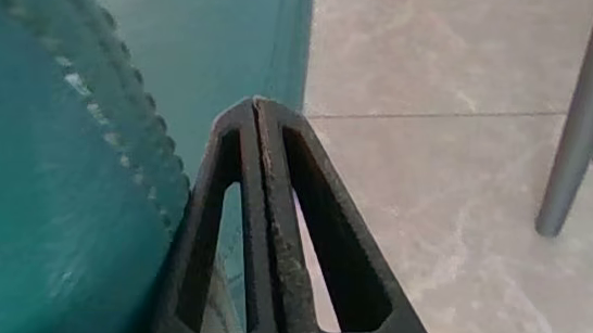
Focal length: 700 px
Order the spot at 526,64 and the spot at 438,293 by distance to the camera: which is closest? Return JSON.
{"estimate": "spot at 438,293"}
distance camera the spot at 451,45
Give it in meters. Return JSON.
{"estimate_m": 1.4}
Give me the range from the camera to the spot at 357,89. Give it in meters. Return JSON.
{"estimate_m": 1.3}
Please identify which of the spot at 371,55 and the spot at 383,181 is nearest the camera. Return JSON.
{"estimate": "spot at 383,181"}
